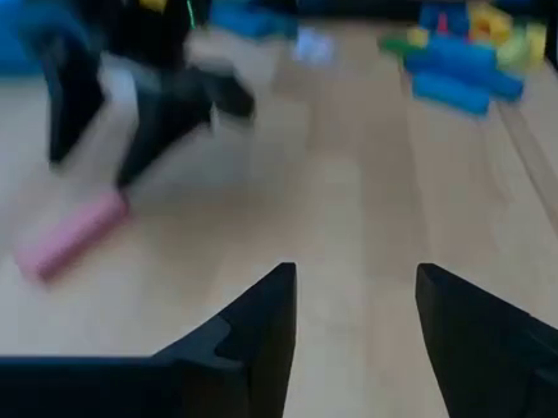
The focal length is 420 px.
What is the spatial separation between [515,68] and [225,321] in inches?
20.28

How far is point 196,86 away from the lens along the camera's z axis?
0.256m

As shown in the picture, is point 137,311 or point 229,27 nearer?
point 137,311

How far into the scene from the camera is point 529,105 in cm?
40.6

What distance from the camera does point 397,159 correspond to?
34.9 cm

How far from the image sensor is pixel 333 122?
1.278 ft

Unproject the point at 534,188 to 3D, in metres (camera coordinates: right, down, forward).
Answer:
(0.206, -0.017, 0.318)

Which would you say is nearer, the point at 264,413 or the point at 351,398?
the point at 264,413

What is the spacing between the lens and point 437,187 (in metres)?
0.322

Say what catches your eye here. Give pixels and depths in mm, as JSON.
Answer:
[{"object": "pink bar", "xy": [73, 234], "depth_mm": 278}]

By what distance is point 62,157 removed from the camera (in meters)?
0.309

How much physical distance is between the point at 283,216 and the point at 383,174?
9.4 centimetres

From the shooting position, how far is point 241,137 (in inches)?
14.76

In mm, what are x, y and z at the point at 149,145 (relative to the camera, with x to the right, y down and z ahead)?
(-85, -42, 278)

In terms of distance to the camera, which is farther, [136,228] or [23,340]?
[136,228]

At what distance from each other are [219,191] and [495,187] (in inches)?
8.65

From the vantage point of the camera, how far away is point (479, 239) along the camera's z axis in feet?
0.924
